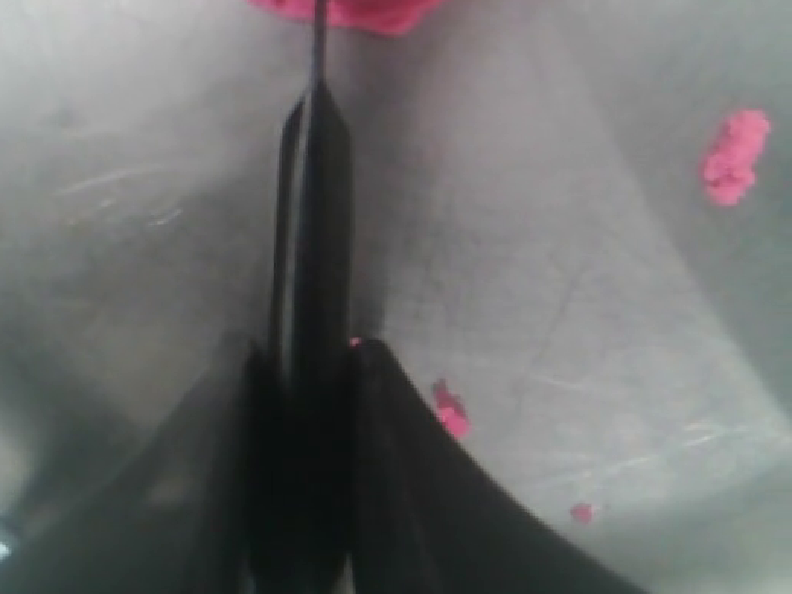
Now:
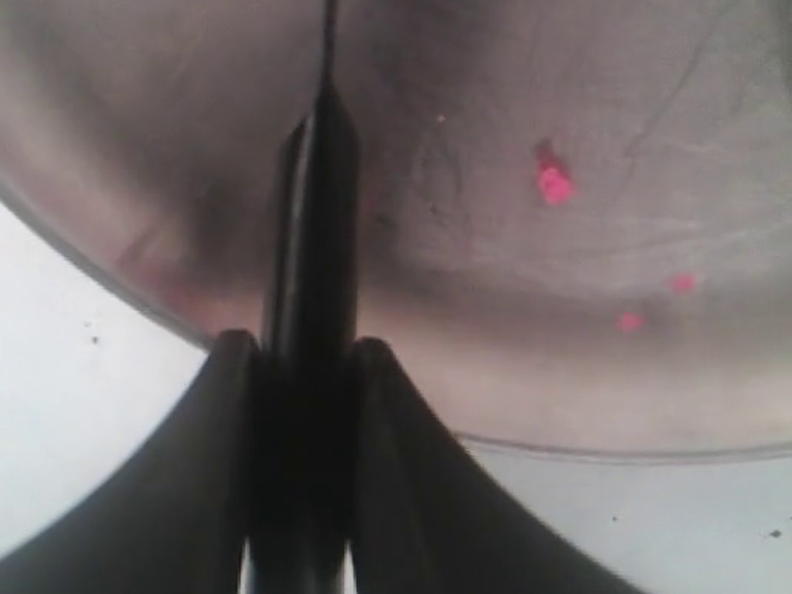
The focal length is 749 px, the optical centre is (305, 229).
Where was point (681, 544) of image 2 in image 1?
out of view
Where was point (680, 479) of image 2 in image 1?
out of view
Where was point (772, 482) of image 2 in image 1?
out of view
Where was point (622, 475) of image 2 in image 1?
out of view
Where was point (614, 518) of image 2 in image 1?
out of view
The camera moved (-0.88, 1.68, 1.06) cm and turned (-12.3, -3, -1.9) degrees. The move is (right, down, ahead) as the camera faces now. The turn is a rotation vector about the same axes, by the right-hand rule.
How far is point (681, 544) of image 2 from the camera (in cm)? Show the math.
Same point in image 1: out of view, so can't triangulate
Depth by eye ≈ 15.4 cm
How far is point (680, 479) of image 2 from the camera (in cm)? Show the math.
Same point in image 1: out of view, so can't triangulate
Depth by eye ≈ 14.8 cm
